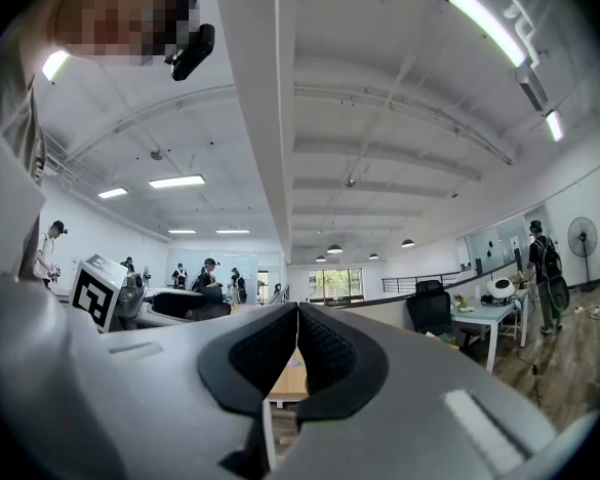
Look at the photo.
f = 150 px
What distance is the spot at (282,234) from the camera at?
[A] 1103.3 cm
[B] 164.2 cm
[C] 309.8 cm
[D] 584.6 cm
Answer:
[C] 309.8 cm
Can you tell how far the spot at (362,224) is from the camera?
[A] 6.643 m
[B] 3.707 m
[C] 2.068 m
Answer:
[A] 6.643 m
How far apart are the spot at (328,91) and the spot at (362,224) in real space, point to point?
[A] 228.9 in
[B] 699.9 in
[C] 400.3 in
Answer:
[A] 228.9 in
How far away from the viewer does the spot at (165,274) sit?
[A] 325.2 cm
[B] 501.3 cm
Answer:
[B] 501.3 cm
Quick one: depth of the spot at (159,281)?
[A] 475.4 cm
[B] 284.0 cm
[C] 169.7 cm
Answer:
[A] 475.4 cm
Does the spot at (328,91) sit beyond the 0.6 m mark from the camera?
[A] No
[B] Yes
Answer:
[B] Yes
